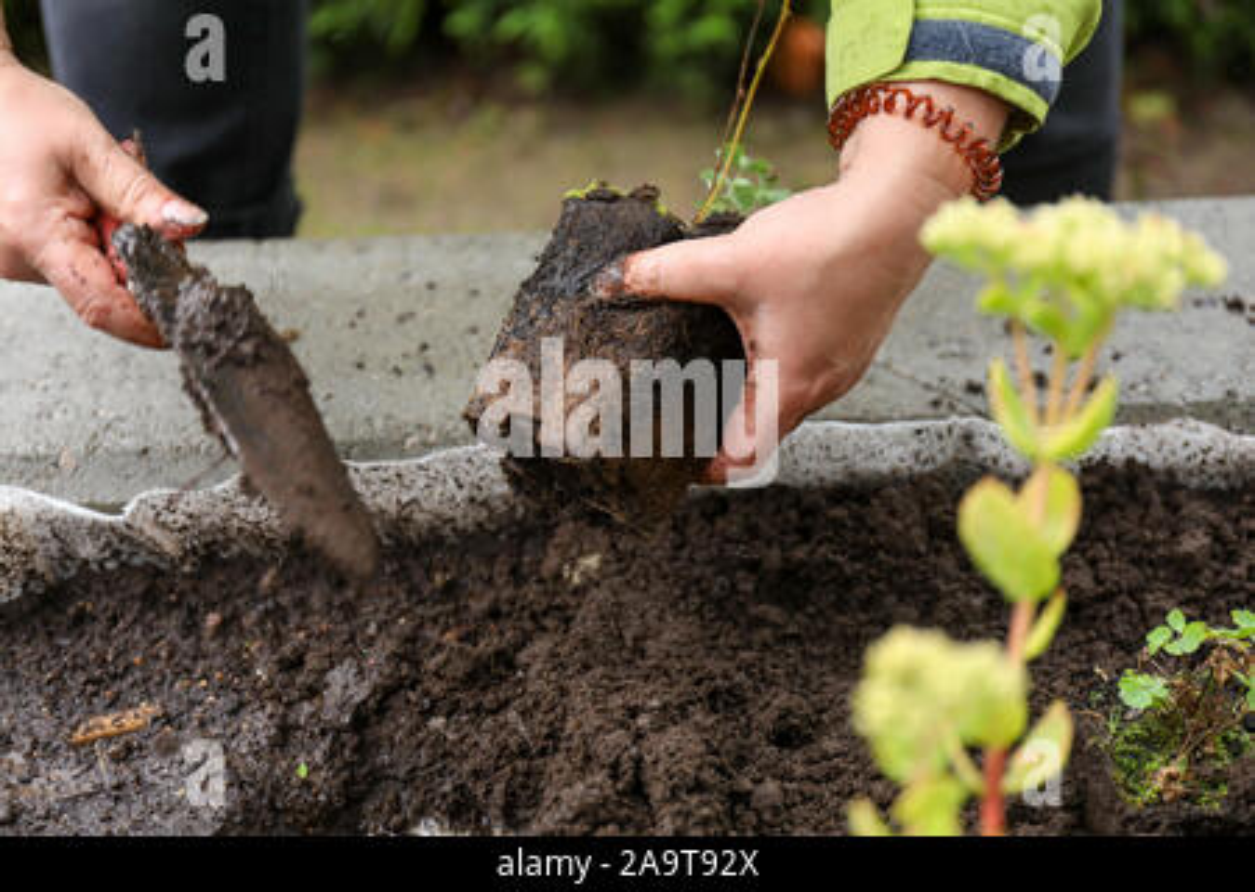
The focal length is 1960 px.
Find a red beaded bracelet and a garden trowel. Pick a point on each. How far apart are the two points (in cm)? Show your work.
Red beaded bracelet: pixel (930, 118), depth ~ 79.0 cm
Garden trowel: pixel (249, 397), depth ~ 76.3 cm
Gap in the image plane ~ 29.1 cm
Depth gap = 79.0 - 76.3 = 2.7 cm
Straight-line distance = sqrt(gap in the image plane**2 + depth gap**2) = sqrt(29.1**2 + 2.7**2) = 29.2 cm
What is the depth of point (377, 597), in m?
0.93
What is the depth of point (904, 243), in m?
0.79
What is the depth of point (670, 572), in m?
0.93
